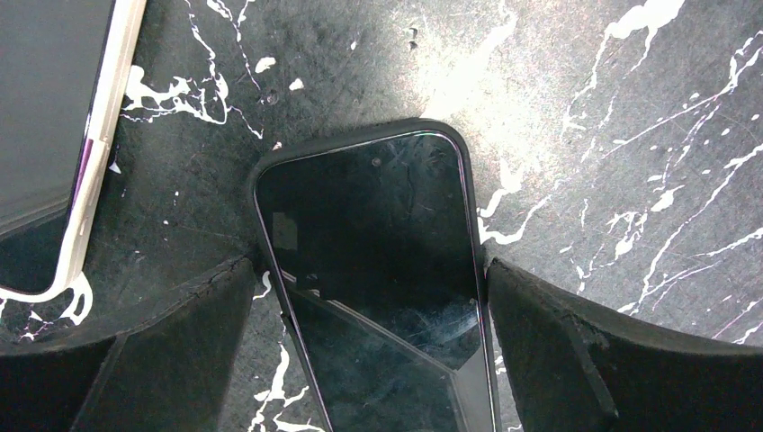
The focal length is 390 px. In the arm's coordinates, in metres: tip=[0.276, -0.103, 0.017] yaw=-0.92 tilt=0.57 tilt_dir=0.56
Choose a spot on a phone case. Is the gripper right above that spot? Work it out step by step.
Phone case: at (372, 134)
Spot straight below the gripper: (368, 266)
Gap right in the image: about 0.001 m
Gap up in the image: about 0.049 m
Image right, in the arm's axes = (cos(yaw), sin(yaw)) = (cos(-0.92), sin(-0.92)) = (0.606, -0.796)
Image up, in the arm's axes = (-sin(yaw), cos(yaw)) = (0.796, 0.606)
Move = gap right * image right + gap up * image up = 0.001 * (0.606, -0.796) + 0.049 * (0.796, 0.606) = (0.040, 0.029) m
Goal = tip + move = (0.276, -0.103) + (0.040, 0.029) = (0.316, -0.074) m
Length of the move = sqrt(0.040^2 + 0.029^2) = 0.049 m
Lined up (within 0.02 m)? 0.049 >= 0.02, so no
